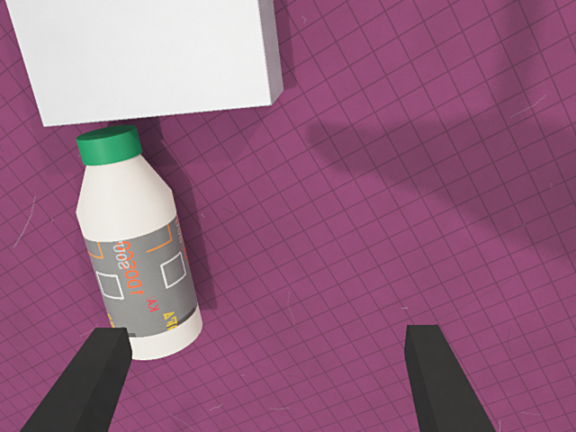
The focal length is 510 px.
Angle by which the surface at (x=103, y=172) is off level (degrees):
27
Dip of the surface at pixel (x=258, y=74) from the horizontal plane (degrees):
0
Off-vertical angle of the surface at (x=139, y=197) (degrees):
36
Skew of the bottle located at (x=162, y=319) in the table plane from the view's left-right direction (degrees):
82
